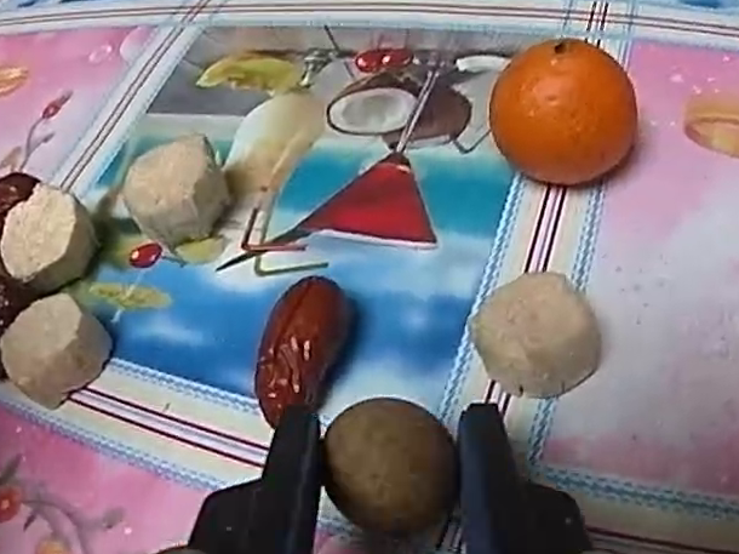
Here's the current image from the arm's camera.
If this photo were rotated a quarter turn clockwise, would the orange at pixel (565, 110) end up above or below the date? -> below
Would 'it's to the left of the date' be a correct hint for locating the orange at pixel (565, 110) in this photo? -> no
